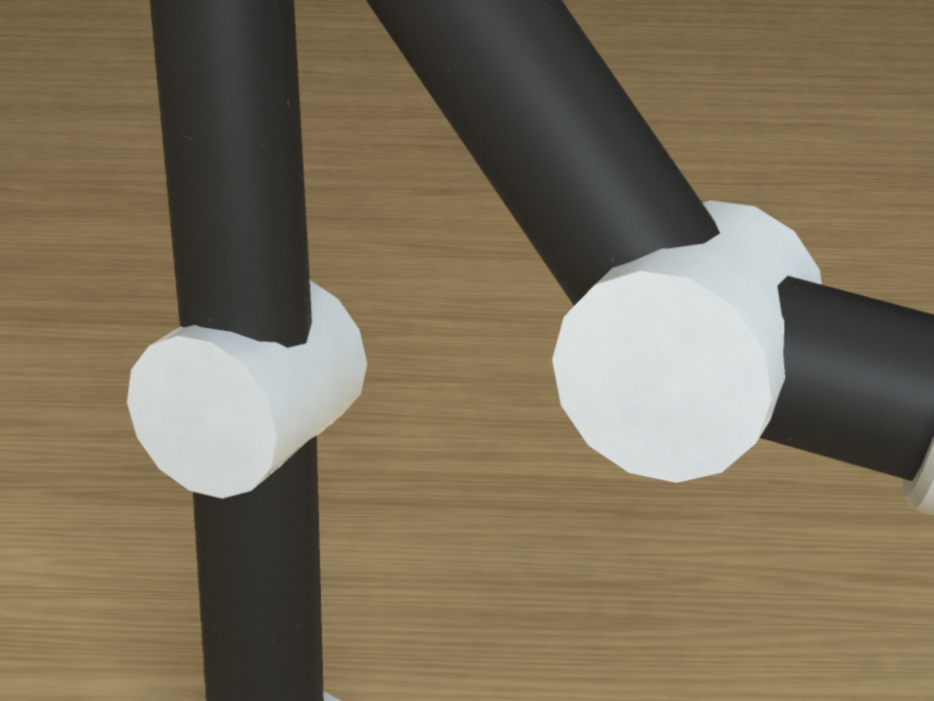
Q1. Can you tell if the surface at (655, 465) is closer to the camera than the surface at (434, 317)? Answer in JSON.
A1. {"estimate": true}

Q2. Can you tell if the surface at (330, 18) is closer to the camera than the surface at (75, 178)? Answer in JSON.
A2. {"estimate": false}

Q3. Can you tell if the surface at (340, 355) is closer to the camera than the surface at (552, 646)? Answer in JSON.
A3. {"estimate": true}

